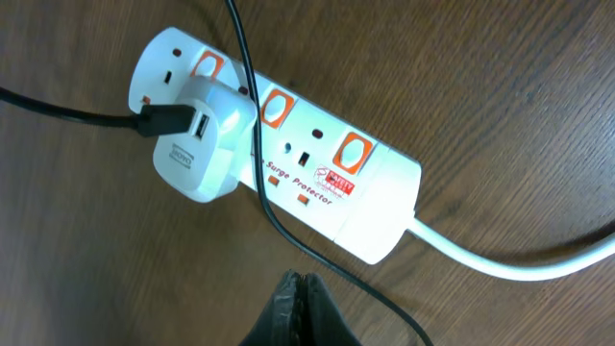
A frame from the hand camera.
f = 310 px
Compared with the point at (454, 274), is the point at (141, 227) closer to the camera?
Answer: No.
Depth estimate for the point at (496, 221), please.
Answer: The depth is 7.4 in.
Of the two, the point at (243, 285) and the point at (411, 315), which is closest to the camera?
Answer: It's the point at (411, 315).
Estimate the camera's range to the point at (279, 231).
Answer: Roughly 8.8 in.
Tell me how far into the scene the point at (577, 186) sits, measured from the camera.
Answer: Close to 6.8 in.
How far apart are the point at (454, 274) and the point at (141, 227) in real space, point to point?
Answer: approx 10.1 in
